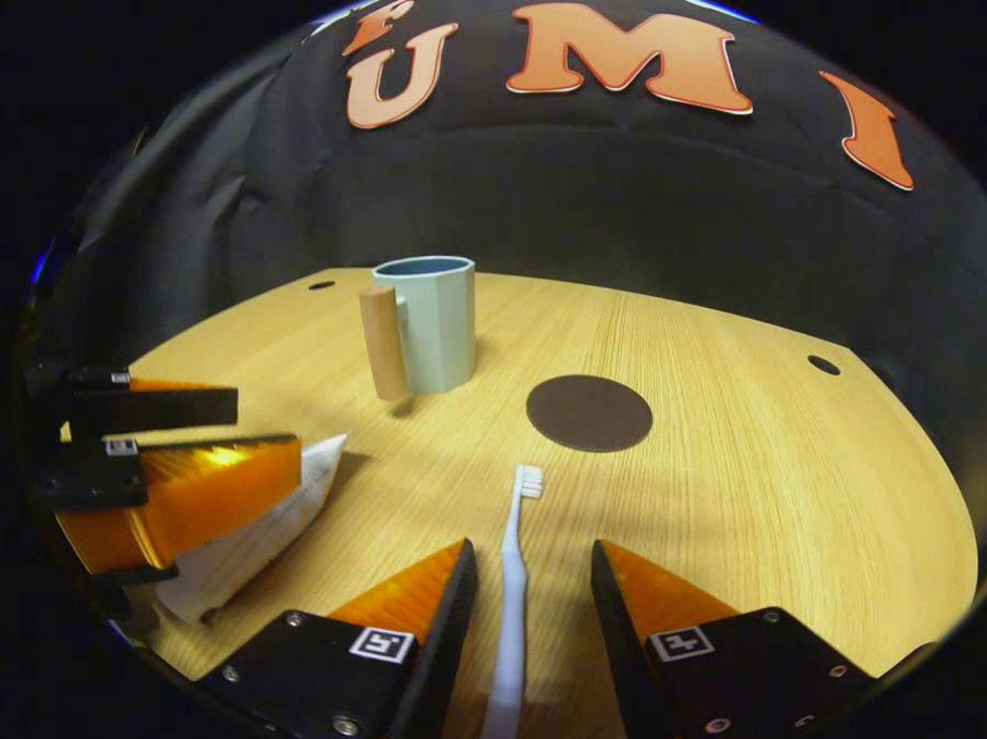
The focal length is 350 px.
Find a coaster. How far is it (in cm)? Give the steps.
Location: (588, 413)
Endpoints: (527, 413), (652, 413)
Apparent span = 652 - 527 = 125 px
Real span ≈ 8.7 cm
Distance = focal length × real span / apparent span = 350 × 8.7 / 125 = 24.4 cm
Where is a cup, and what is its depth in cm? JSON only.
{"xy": [433, 321], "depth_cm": 20.8}
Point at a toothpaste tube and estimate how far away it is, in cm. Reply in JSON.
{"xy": [247, 533], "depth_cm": 11.0}
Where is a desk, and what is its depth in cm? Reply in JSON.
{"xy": [787, 490], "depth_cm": 17.1}
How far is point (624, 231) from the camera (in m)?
0.435
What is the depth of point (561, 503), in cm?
16.9
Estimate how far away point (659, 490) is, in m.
0.177
